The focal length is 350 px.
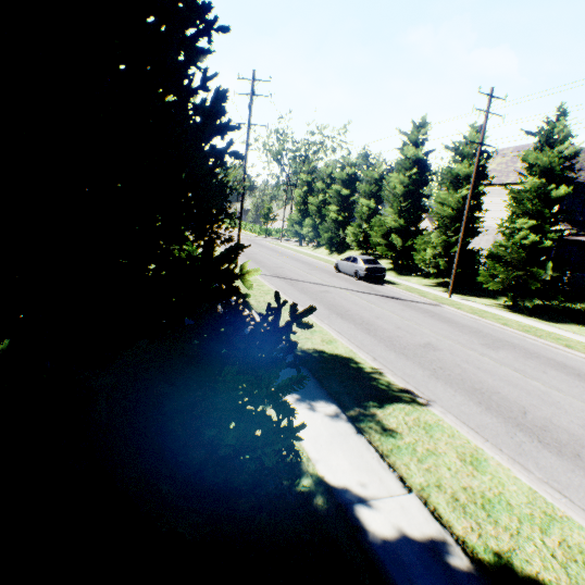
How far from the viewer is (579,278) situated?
2339 cm

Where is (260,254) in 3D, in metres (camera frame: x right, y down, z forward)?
(-3.12, -3.65, 33.44)

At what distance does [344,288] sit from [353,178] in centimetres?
2180

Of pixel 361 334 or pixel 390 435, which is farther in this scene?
pixel 361 334

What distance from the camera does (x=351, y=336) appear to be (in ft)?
39.1

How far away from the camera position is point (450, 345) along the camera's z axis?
484 inches

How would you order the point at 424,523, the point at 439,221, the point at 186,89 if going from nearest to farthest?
the point at 186,89, the point at 424,523, the point at 439,221

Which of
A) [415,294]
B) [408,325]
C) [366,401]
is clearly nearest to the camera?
[366,401]

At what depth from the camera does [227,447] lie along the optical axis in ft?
9.12

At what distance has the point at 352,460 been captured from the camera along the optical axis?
546 cm

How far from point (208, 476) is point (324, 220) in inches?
1682

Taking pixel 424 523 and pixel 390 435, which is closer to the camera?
pixel 424 523

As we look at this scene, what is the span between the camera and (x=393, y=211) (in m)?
29.1

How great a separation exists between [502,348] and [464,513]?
31.4 feet

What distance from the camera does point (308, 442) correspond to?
5753 mm

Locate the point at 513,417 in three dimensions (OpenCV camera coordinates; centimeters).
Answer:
(476, 267, 776)

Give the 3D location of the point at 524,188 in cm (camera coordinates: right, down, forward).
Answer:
(1245, -560, 1897)

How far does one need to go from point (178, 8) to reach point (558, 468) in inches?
330

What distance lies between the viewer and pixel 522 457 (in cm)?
635

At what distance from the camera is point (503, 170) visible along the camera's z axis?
30193 mm

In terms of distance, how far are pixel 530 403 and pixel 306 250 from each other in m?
36.6

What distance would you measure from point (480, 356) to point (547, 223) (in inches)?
493

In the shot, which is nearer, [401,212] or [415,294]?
[415,294]
